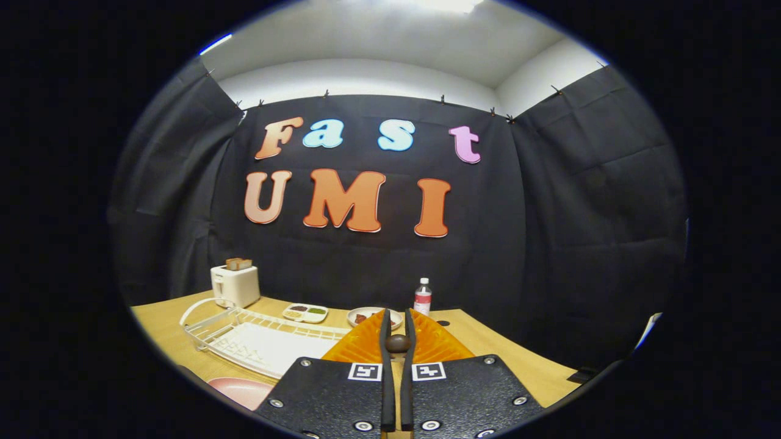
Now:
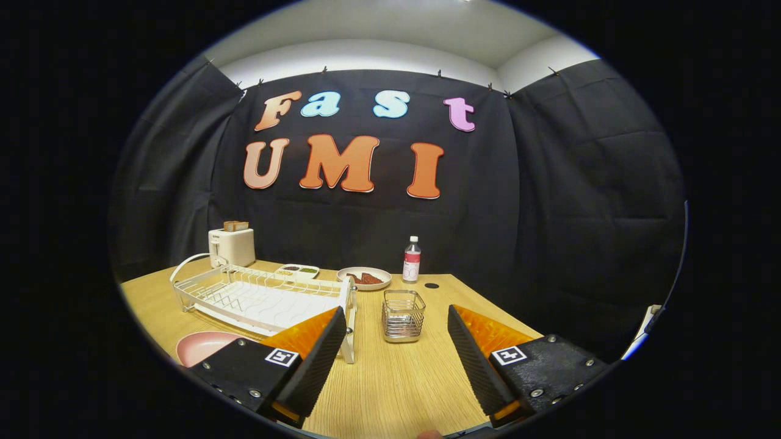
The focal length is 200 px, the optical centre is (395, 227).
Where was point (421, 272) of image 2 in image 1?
[431, 311]
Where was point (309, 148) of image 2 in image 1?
[313, 183]
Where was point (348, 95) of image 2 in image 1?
[351, 124]
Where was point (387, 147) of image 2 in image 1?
[394, 183]
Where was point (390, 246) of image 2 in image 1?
[398, 285]
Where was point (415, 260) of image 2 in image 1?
[425, 301]
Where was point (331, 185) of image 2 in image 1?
[336, 224]
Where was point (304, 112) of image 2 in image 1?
[306, 142]
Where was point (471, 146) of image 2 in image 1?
[477, 179]
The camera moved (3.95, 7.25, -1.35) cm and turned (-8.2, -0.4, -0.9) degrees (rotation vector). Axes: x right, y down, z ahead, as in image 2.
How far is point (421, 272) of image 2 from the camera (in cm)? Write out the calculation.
Match in image 1: (431, 311)
Lens distortion: too large to triangulate
Depth ≈ 90.1 cm
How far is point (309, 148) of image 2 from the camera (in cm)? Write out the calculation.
Match in image 1: (313, 183)
Lens distortion: too large to triangulate
Depth ≈ 81.7 cm
